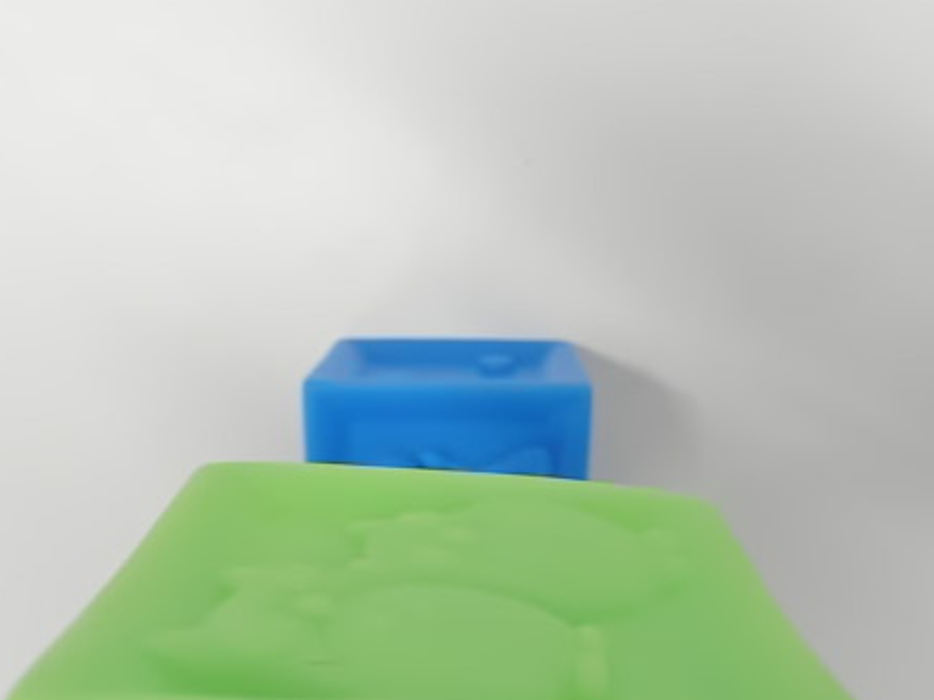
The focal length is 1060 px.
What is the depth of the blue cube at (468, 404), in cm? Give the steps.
Real span ≈ 5.2 cm
Endpoints: (304, 395), (588, 411)
Span in the image = sqrt((588 - 304)^2 + (411 - 395)^2) = 284 px
Distance from the camera = focal length * real span / span in the image = 1060 * 5.2 / 284 = 19.4 cm
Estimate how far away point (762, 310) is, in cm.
24.1
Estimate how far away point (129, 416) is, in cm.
24.9
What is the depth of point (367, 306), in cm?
24.1
